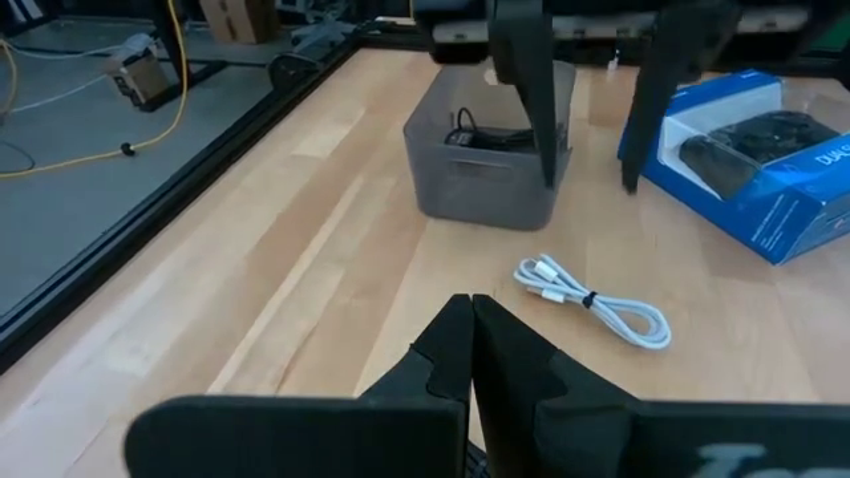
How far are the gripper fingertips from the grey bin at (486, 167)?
25.5 cm
